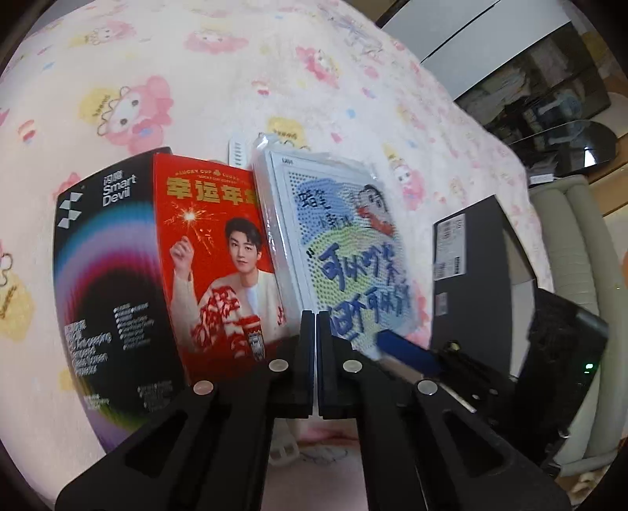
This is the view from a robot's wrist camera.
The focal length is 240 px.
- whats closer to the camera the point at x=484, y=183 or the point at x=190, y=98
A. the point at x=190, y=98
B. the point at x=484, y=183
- A
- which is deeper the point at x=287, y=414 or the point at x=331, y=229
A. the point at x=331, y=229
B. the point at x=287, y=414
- A
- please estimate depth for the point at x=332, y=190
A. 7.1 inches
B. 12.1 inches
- A
